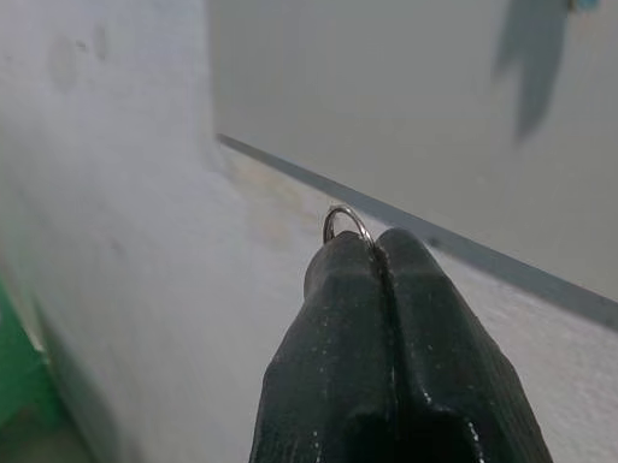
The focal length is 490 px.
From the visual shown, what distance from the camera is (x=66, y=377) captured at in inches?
37.99

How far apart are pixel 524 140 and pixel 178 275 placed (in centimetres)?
30.8

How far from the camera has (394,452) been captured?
6.2cm

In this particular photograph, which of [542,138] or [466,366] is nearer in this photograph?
[466,366]

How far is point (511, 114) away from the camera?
13.5 cm

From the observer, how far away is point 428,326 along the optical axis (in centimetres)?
6.6

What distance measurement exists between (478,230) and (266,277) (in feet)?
0.488

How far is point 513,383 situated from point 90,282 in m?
0.633

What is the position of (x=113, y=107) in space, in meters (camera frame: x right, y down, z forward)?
(-0.146, -0.093, 0.379)

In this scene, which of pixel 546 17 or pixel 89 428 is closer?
pixel 546 17

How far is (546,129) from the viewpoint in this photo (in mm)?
129

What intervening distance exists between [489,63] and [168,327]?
389 millimetres

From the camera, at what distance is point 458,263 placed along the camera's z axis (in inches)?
6.70

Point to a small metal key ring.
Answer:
(347, 221)

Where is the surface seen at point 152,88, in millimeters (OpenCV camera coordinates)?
(-98, -90, 315)

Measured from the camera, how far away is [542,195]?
137 mm

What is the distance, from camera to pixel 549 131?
0.422 ft

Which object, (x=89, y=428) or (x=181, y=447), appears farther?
(x=89, y=428)
